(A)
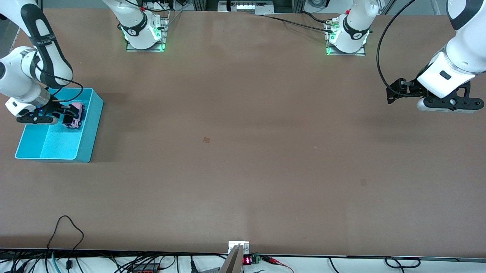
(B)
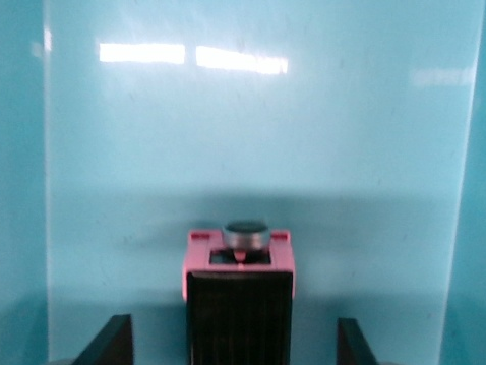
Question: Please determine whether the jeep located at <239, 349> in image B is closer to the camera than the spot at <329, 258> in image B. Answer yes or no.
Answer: Yes.

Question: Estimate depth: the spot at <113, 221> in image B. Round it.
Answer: ~0.20 m.

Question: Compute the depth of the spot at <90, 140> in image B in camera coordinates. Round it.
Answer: ~0.20 m.

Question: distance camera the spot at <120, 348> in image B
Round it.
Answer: ~0.14 m.

